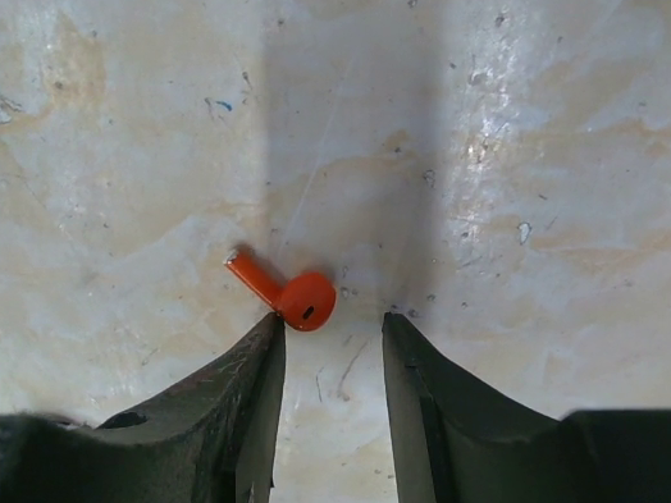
Prompt: Which is nearest the camera out of the surface at (179, 428) and the surface at (250, 355)?
Response: The surface at (179, 428)

Prompt: depth of the surface at (174, 105)
Give it in inches.
Response: Roughly 4.8 inches

Prompt: So which is further, the surface at (60, 385) or the surface at (515, 168)?
Response: The surface at (60, 385)

Prompt: How far is the surface at (543, 236) located from the surface at (515, 168)? Give it in inches.
Response: Roughly 0.9 inches

